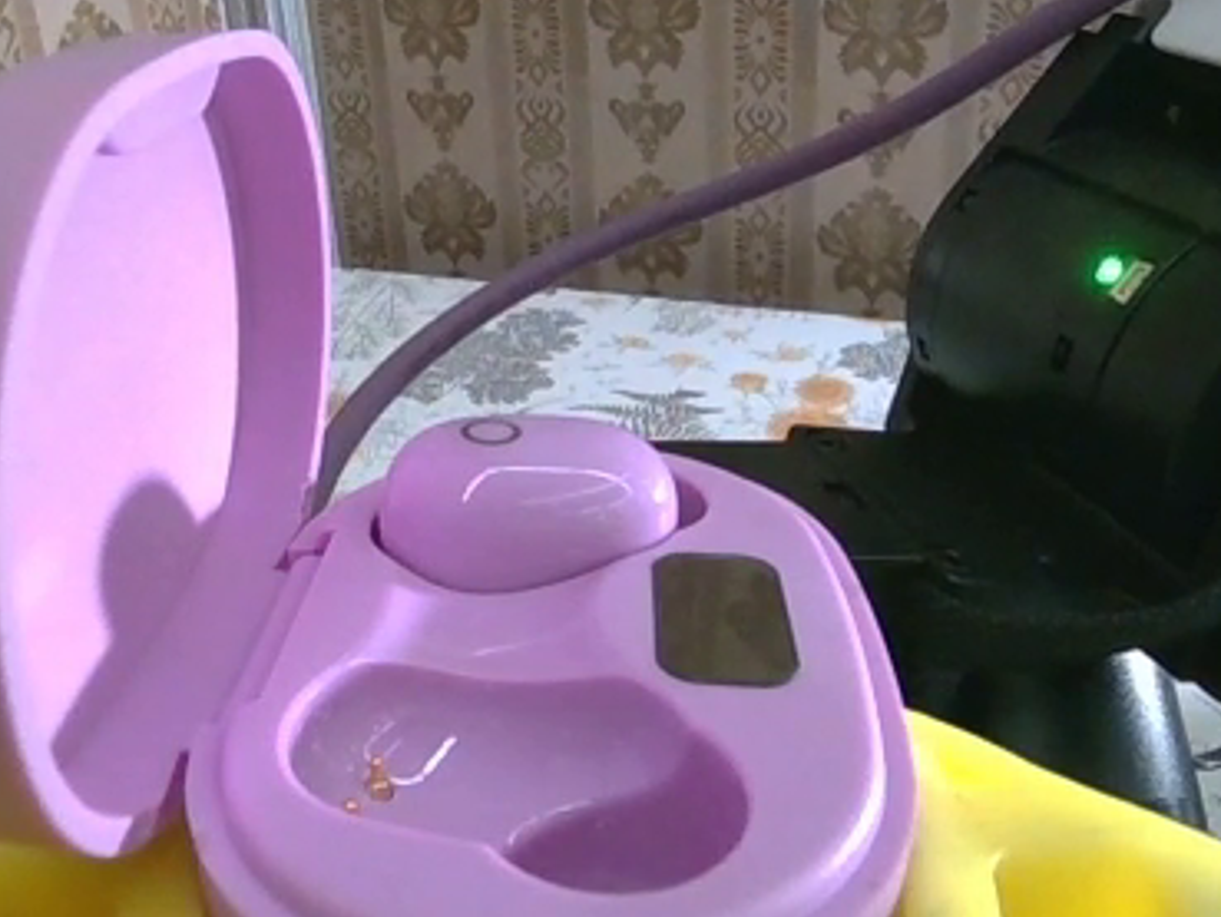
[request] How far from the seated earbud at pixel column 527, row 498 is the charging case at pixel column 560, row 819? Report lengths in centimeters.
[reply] Straight line: 2.4 centimeters.
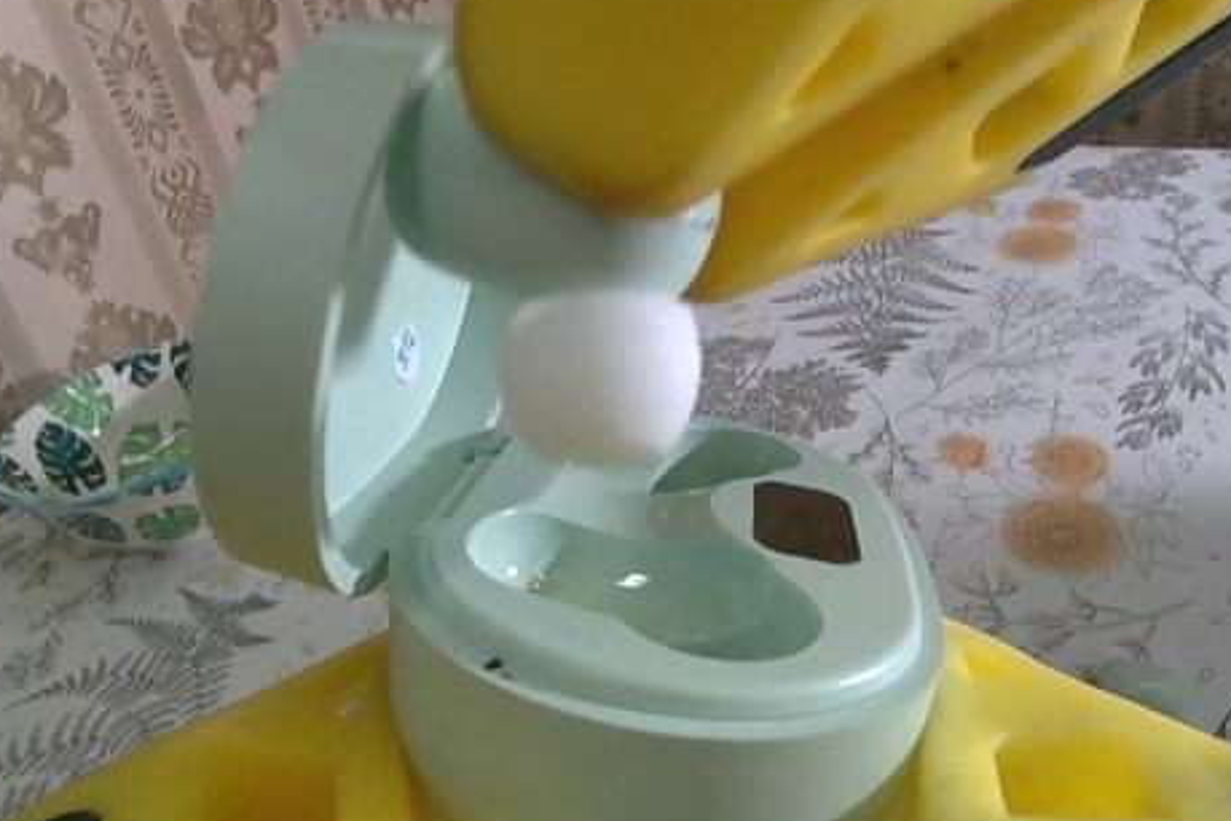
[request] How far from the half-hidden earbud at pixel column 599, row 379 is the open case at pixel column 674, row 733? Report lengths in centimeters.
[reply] Straight line: 2.0 centimeters.
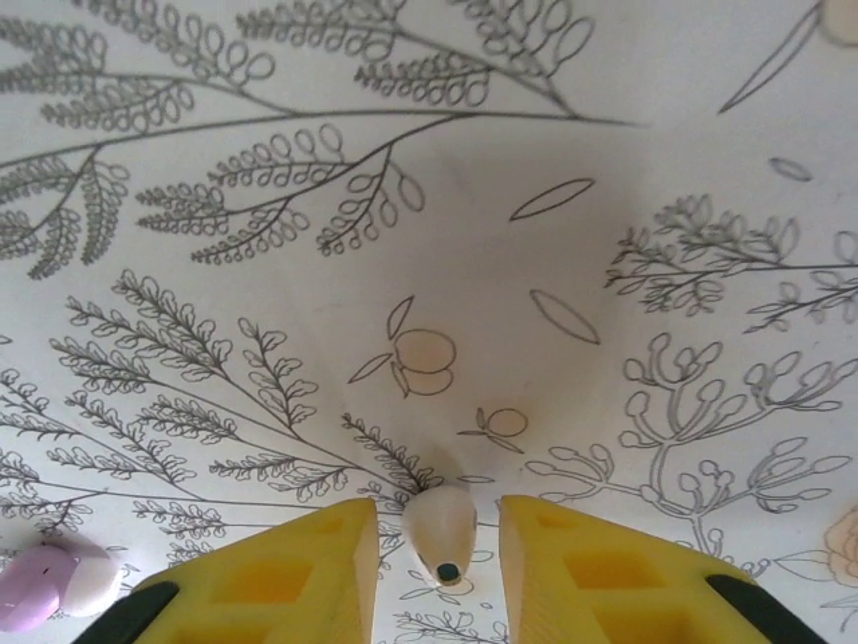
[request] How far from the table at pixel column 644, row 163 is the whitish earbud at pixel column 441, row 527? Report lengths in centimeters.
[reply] Straight line: 6.8 centimeters.
